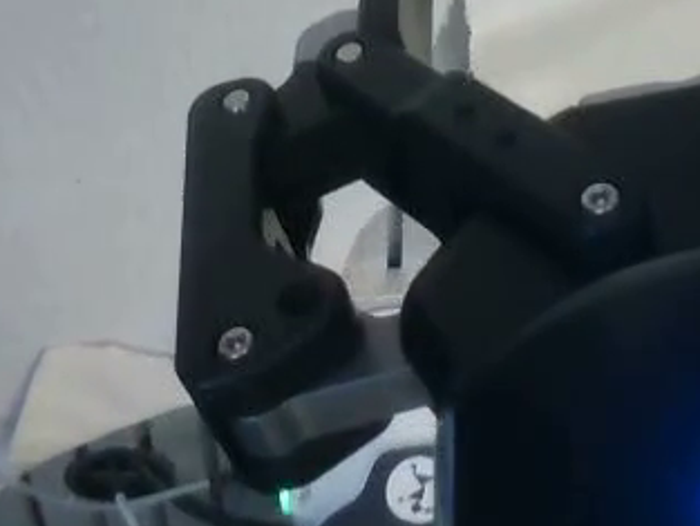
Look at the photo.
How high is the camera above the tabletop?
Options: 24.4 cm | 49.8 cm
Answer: 49.8 cm
